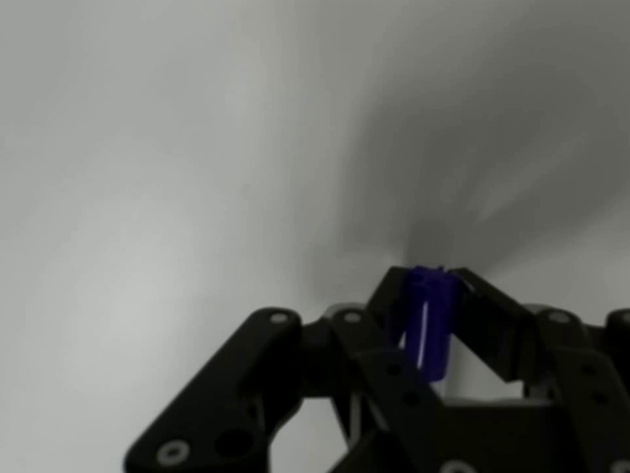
The surface at (38, 403) appears at a camera distance of 8 inches.
The surface at (567, 239) is more remote from the camera than the surface at (594, 343) by 2 inches.
Along the camera's viewing axis, the surface at (459, 66) is 6 inches out.
Along the camera's viewing axis, the surface at (165, 241) is 7 inches out.
Going straight from the surface at (165, 241) to the surface at (94, 249) covers 1 inch.
Straight-line distance, the surface at (594, 343) to the surface at (38, 403): 9 inches.
